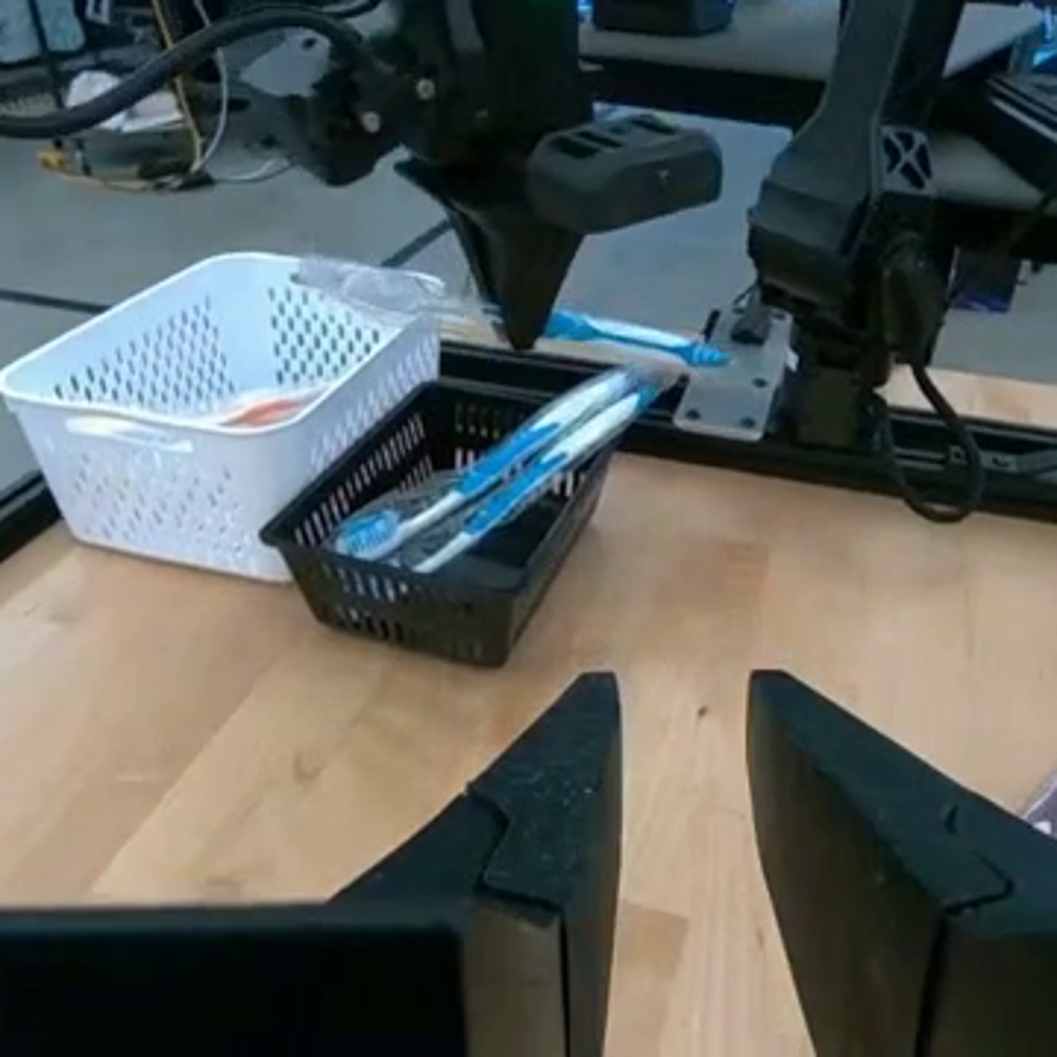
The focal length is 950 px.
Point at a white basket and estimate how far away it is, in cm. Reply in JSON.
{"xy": [165, 482], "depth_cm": 40.5}
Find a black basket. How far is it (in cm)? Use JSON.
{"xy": [453, 615], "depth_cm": 37.6}
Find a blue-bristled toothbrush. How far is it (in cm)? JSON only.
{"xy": [415, 509], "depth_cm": 41.1}
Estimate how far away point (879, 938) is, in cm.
6.9
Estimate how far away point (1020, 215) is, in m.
0.75
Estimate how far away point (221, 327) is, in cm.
54.8
